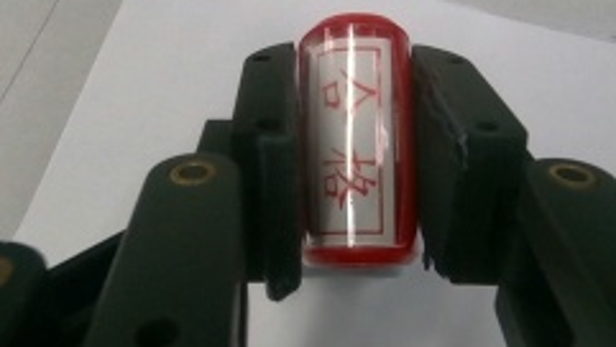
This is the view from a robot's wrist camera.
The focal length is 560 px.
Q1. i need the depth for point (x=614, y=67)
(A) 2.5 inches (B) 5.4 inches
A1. B

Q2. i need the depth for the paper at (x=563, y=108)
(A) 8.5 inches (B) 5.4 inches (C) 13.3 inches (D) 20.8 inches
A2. B

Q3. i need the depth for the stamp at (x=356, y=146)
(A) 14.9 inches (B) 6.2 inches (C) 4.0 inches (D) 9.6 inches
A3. C

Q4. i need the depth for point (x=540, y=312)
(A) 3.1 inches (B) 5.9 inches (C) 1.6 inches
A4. A

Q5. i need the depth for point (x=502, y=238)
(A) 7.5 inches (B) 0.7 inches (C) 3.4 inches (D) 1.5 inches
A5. C

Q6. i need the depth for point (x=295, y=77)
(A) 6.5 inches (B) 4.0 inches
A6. B

